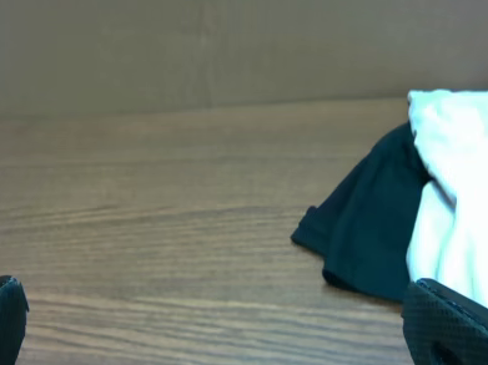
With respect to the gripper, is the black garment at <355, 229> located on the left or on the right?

right

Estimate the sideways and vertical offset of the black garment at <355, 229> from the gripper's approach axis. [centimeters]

right: 11.6cm; down: 12.8cm

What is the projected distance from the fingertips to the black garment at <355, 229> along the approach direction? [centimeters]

20.8cm

